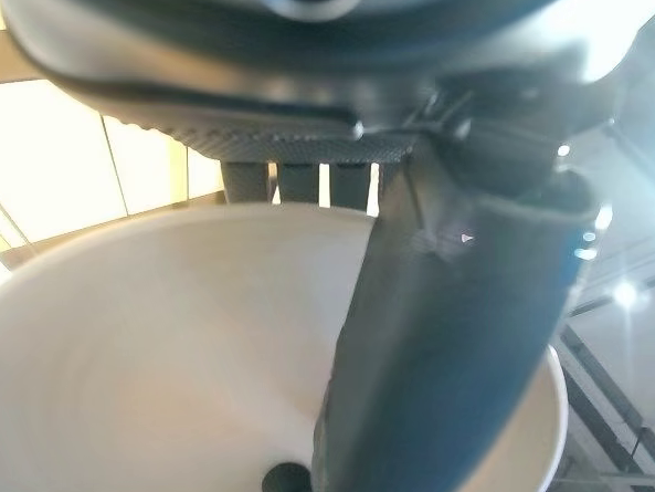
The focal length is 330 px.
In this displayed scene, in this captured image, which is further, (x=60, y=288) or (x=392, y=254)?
(x=60, y=288)

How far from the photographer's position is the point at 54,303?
0.10 m

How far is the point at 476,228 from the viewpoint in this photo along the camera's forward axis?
4.8cm

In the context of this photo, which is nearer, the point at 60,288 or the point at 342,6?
the point at 342,6

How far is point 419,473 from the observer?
6.9cm

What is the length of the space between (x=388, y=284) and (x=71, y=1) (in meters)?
0.06

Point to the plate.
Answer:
(141,345)

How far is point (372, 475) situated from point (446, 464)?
0.02m

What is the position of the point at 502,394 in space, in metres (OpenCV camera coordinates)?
(0.033, 0.028, 0.061)

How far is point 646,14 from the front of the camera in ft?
0.14

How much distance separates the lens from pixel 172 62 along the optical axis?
1.94 inches

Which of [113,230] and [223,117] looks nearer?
[223,117]

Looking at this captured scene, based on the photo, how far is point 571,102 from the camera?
51 mm

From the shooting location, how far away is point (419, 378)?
0.202 feet

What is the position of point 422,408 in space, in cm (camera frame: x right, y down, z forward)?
(1.9, 3.2, 6.4)

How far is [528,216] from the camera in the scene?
48 millimetres

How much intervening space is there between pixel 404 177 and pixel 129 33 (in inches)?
1.71

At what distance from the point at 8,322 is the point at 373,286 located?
0.11 m
